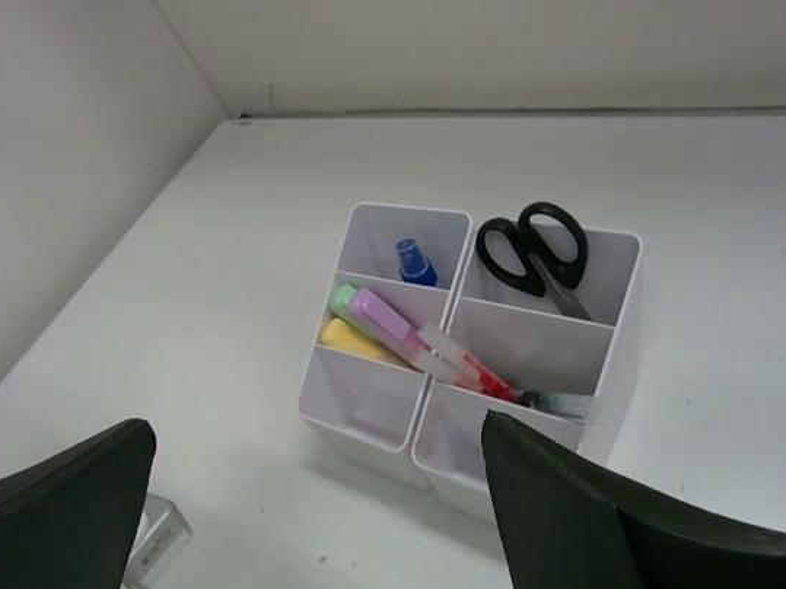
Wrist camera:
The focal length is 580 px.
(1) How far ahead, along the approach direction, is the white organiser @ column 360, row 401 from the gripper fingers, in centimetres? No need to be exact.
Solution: Something like 18 centimetres.
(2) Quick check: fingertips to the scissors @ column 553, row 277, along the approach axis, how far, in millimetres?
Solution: Approx. 174 millimetres.
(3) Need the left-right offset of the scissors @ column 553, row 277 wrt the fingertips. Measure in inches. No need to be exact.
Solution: It comes to 5 inches right.
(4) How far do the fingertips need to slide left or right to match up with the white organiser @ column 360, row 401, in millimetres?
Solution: About 25 millimetres right.
